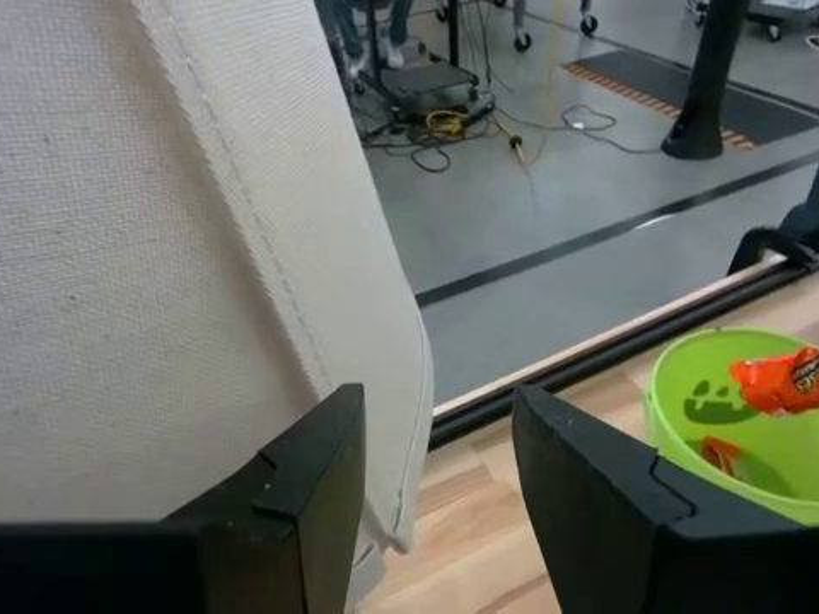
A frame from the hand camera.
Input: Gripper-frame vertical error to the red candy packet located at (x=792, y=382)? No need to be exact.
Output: down by 9 centimetres
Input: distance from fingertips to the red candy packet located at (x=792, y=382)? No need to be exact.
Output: 30 centimetres
